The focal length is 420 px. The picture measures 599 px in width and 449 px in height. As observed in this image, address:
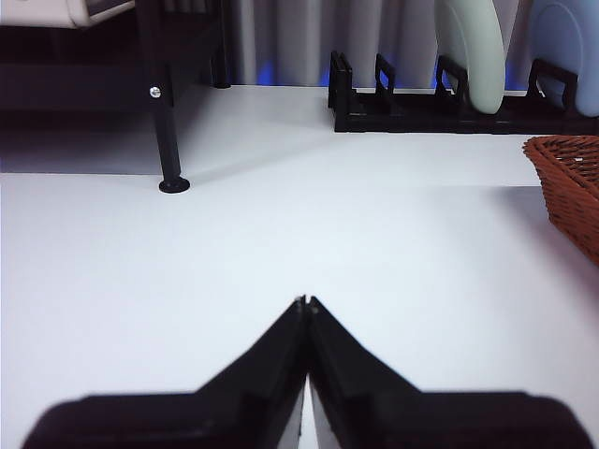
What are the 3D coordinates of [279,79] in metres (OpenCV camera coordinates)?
(-0.049, -0.263, 0.764)

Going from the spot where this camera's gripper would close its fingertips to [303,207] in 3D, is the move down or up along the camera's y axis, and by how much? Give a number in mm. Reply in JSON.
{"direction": "up", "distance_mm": 44}

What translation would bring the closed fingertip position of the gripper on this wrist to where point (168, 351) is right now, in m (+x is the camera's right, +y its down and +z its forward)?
(-0.083, 0.049, 0.125)

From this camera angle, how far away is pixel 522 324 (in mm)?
283

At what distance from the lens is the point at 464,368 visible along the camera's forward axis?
25.3 centimetres

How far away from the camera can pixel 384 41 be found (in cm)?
73.6

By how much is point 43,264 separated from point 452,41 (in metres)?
0.522

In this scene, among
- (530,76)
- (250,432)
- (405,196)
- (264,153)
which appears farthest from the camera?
(530,76)

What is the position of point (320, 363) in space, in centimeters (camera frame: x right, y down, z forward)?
(0.3, 3.1, 9.4)

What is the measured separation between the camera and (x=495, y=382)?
245 mm

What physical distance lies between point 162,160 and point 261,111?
25.5 centimetres

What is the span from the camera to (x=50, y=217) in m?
0.374

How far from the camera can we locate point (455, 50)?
552mm

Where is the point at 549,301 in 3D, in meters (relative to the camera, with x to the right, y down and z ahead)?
(0.172, 0.054, 0.302)

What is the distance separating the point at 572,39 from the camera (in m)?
0.532

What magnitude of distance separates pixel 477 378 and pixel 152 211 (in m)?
0.296

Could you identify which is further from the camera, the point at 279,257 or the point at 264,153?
the point at 264,153

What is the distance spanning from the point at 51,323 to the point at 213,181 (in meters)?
0.211

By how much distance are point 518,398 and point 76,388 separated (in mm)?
246

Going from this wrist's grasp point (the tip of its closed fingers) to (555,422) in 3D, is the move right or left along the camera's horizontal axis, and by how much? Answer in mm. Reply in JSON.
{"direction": "right", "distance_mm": 31}

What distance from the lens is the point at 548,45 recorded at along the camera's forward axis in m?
0.592

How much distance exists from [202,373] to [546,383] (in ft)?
0.647

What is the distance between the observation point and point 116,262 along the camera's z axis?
0.326 meters

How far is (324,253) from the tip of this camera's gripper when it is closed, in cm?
21.1

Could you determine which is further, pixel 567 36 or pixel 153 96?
pixel 567 36

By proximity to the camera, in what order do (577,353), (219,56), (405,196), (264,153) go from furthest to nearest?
1. (219,56)
2. (264,153)
3. (405,196)
4. (577,353)

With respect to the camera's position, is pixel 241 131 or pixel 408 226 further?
pixel 241 131
